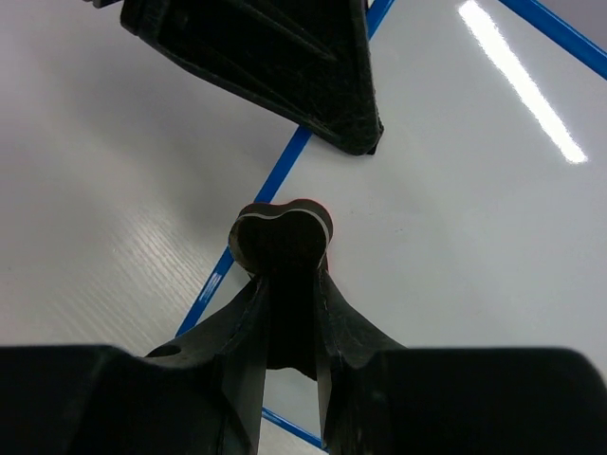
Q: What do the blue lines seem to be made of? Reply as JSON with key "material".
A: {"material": "tape"}
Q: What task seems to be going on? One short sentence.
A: A gripper seems to be handling a small dark object over a surface.
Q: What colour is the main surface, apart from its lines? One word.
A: White
Q: What's the camera depth reading for the spot located at (284,239), in m?
A: 0.141
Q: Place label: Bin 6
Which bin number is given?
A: Bin 6
Q: Checking: how far is point (112,79) from my camera right now, in m?
A: 0.241
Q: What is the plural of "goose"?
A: Geese
